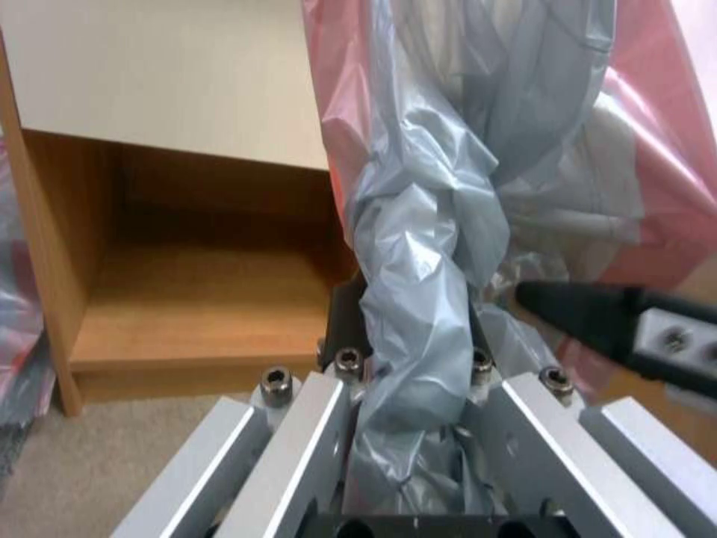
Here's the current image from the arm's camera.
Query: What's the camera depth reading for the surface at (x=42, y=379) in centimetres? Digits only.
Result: 38.6
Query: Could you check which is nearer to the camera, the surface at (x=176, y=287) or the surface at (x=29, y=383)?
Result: surface at (x=29, y=383)
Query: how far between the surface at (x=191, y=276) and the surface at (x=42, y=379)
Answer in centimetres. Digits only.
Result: 19.6
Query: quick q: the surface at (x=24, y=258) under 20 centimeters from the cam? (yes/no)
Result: No
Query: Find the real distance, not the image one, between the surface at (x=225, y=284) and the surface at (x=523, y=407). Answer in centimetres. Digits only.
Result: 52.8
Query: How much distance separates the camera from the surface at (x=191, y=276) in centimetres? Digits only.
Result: 54.0
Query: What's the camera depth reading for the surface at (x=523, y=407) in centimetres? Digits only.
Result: 7.8
